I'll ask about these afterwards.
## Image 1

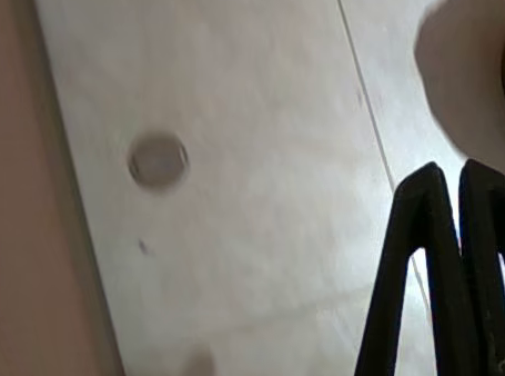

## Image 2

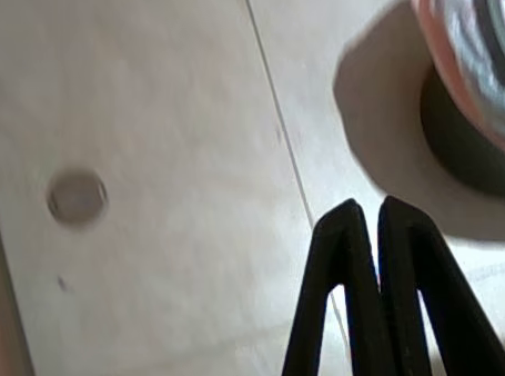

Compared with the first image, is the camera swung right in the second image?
yes
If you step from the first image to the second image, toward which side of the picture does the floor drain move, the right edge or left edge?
left edge
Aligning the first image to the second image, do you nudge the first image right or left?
left
